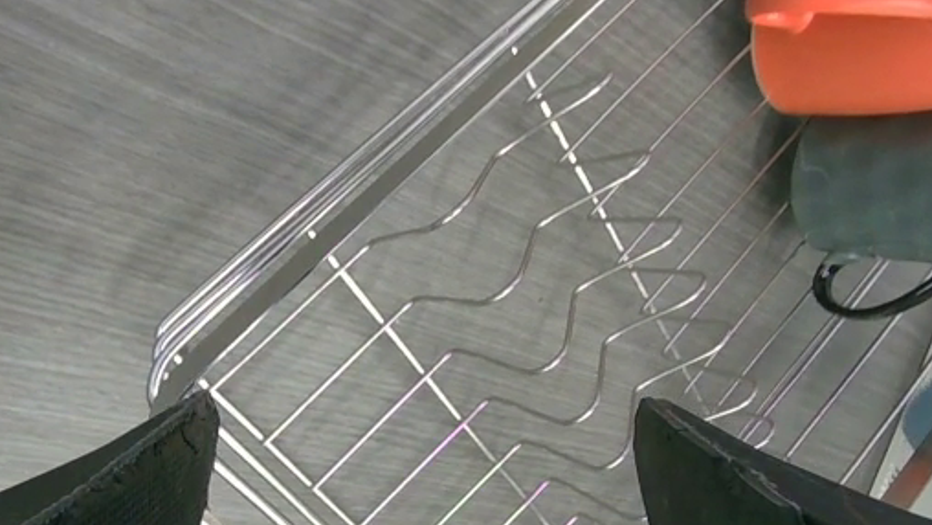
If you were aiming the camera, would you swing it right or left to put the dark grey mug @ x=931, y=186 dead centre?
right
If this photo were flipped upside down, would the orange mug @ x=890, y=21 appear above the dark grey mug @ x=931, y=186?
no
